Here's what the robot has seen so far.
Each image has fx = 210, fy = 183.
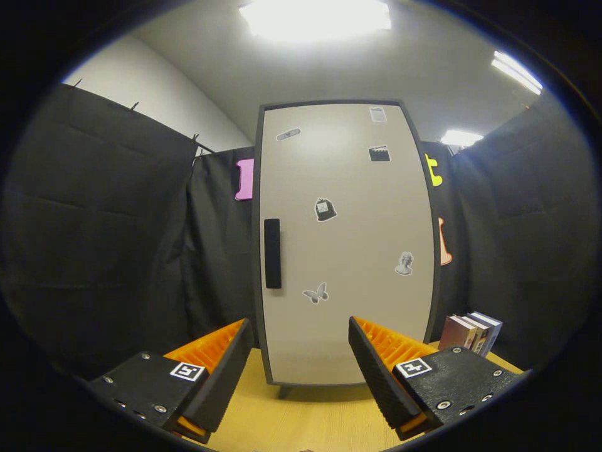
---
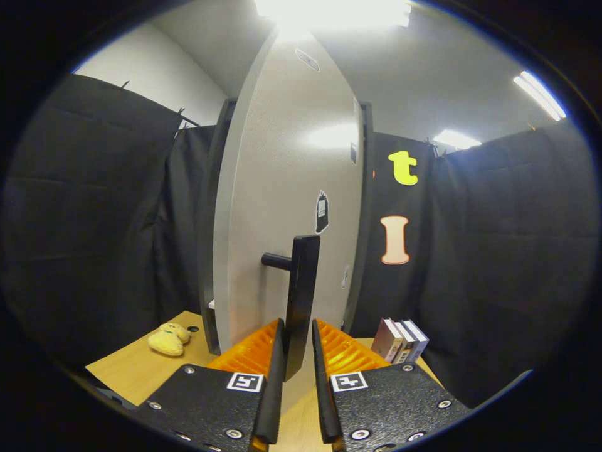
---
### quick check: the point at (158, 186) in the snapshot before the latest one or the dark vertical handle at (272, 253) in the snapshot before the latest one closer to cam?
The dark vertical handle at (272, 253) in the snapshot before the latest one

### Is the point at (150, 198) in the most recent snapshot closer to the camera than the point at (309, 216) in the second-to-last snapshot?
No

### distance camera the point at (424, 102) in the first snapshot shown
Around 185.4 centimetres

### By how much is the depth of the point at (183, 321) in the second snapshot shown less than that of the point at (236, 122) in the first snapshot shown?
183.1 centimetres

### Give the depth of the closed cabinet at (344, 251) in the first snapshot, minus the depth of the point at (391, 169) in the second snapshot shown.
-91.4 centimetres

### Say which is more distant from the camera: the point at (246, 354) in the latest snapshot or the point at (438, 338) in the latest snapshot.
The point at (438, 338) in the latest snapshot

